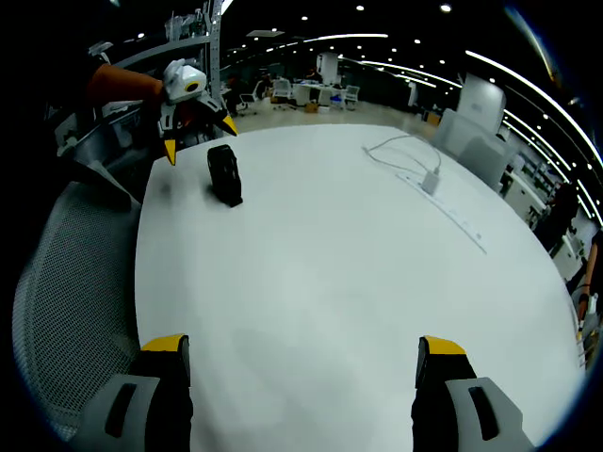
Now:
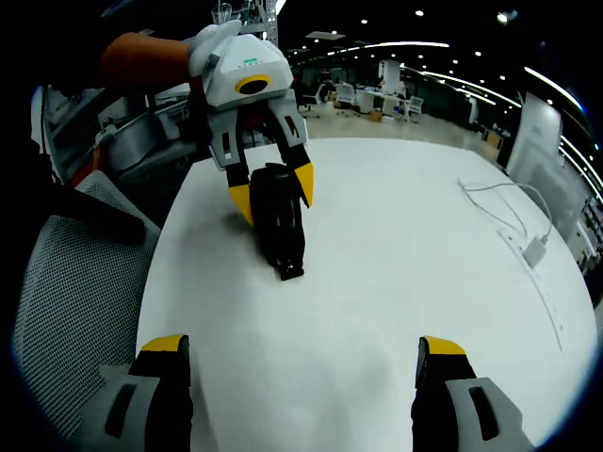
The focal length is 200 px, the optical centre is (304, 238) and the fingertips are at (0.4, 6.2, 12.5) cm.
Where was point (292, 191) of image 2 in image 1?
[232, 157]
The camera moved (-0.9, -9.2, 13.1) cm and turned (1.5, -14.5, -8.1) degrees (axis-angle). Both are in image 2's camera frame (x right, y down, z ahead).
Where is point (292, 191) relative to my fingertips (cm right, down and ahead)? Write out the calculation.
Match in image 1: (232, 157)
Lens distortion: too large to triangulate
Estimated depth ≈ 17.6 cm
Right of the camera ≈ -1.1 cm
Down from the camera ≈ -4.3 cm
Offset = (right, down, depth) - fingertips = (-1.1, -4.3, 17.6) - (0.4, 6.2, 12.5) = (-1.5, -10.5, 5.1) cm
Would the fingertips close on that exact spot? no
